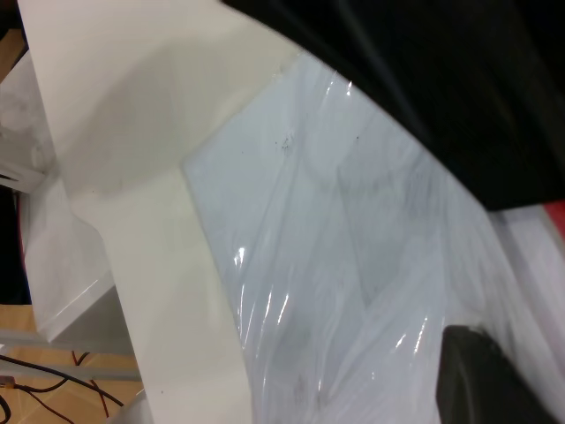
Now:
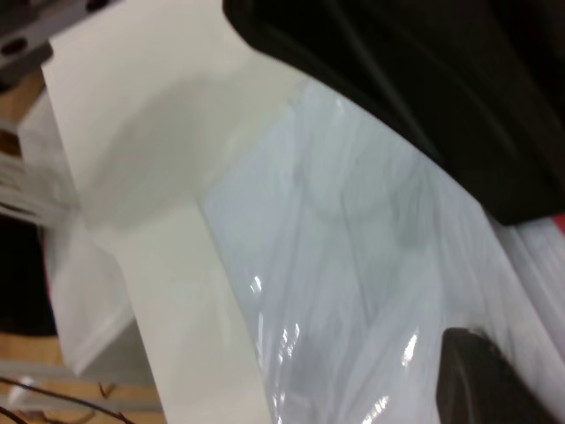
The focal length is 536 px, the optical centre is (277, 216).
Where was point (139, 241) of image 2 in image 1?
[120, 209]
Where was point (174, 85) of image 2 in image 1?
[163, 48]
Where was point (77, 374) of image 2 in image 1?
[49, 340]
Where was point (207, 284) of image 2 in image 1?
[191, 256]
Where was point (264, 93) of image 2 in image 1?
[258, 60]
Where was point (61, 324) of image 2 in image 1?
[34, 292]
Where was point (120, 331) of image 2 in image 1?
[96, 300]
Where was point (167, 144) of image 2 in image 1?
[153, 109]
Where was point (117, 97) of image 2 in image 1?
[102, 58]
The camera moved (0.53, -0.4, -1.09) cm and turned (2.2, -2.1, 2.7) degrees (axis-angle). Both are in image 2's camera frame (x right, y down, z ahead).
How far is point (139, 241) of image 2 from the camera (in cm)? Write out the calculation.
Same point in image 1: (120, 209)
Lens distortion: small
With the camera's turn undone = (120, 209) rotated by (-2.2, 2.1, -2.7) degrees = (141, 236)
Shift in y = 236 - 241 = -5 px, too small to triangulate
Estimated depth ~ 43.0 cm
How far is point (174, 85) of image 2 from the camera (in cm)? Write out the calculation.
Same point in image 1: (163, 48)
Lens distortion: small
With the camera's turn undone = (163, 48) rotated by (-2.2, 2.1, -2.7) degrees = (177, 76)
Shift in y = 76 - 85 = -9 px, too small to triangulate
Estimated depth ~ 45.4 cm
